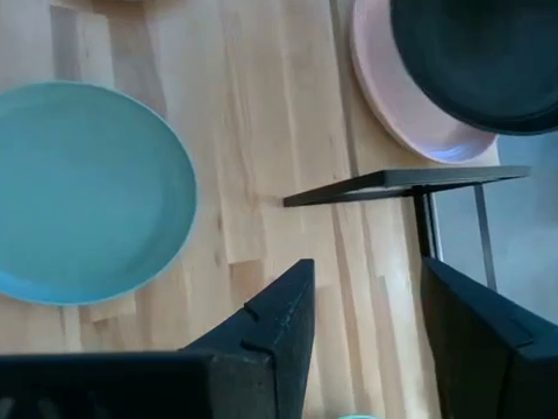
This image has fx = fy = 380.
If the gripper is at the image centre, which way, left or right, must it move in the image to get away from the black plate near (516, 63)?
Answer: left
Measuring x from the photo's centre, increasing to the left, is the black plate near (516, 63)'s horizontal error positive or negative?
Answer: negative
